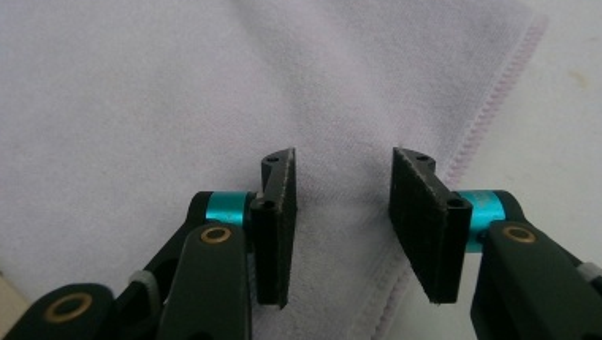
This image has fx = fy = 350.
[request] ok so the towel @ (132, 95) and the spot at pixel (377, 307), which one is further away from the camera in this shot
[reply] Probably the towel @ (132, 95).
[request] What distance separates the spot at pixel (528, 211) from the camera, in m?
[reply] The spot at pixel (528, 211) sits about 0.117 m away.
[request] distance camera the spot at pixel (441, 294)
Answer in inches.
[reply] Maybe 2.8 in.
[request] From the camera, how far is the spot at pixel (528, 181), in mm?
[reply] 123 mm or so.
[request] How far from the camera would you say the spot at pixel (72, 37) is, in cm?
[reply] Somewhere near 14.8 cm.
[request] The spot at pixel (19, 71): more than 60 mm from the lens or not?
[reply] Yes
